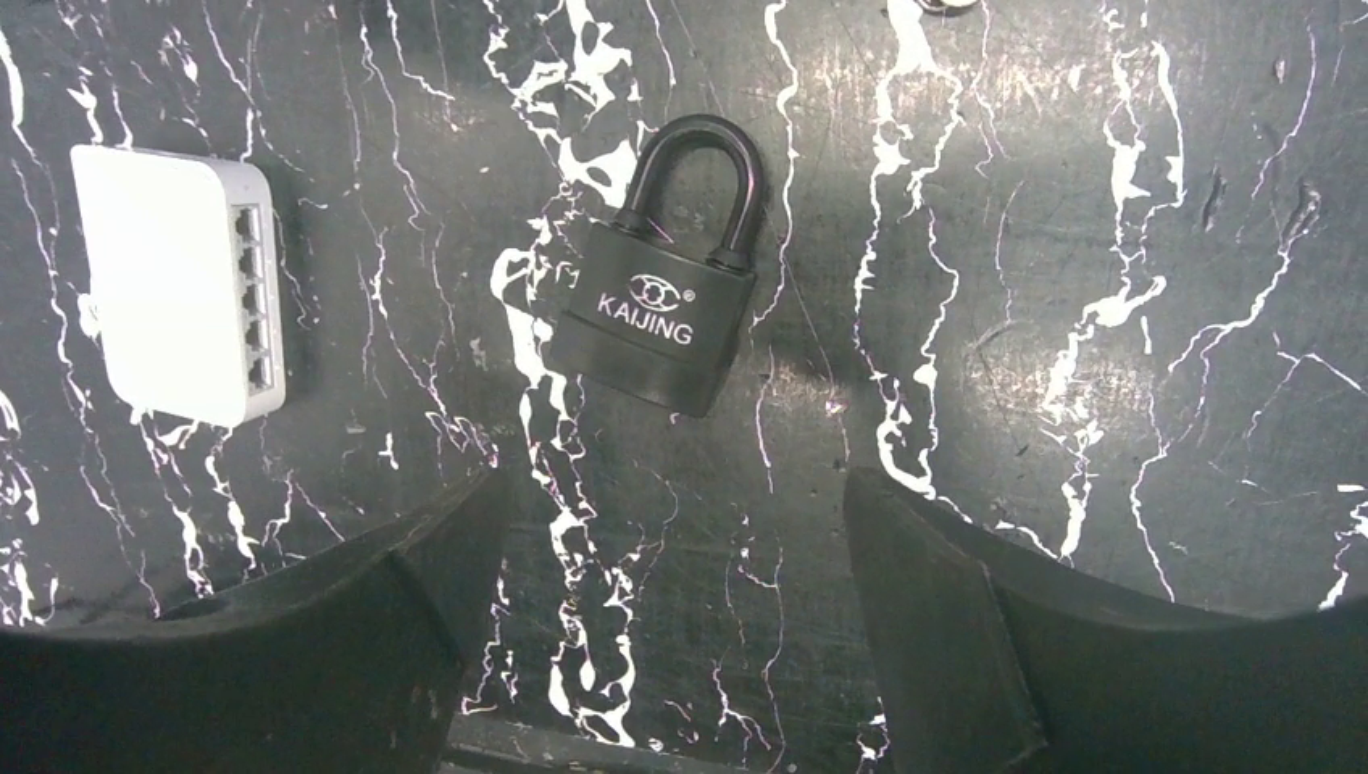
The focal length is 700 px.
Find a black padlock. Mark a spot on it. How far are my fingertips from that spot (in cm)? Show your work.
Where the fingertips would meet: at (648, 477), depth: about 14.9 cm
Black padlock: at (647, 326), depth: about 21.8 cm
Ahead = object depth - fingertip depth = 21.8 - 14.9 = 6.9 cm
Right of the fingertips: about -0.4 cm
Down from the fingertips: about -3.9 cm
Straight-line distance = sqrt(ahead^2 + right^2 + down^2) = sqrt(6.9^2 + (-0.4)^2 + (-3.9)^2) = 7.9 cm
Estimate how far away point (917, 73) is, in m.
0.20
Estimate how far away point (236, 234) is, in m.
0.26
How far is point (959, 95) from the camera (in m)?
0.20
